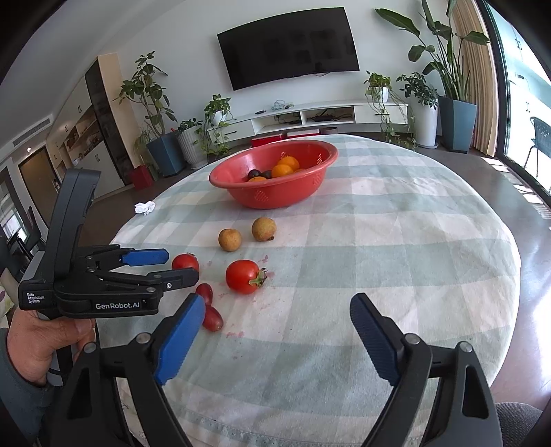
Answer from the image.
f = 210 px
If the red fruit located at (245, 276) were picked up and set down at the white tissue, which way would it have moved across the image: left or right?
left
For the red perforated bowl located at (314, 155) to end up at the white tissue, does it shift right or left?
left
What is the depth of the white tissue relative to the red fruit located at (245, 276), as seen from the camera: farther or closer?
farther
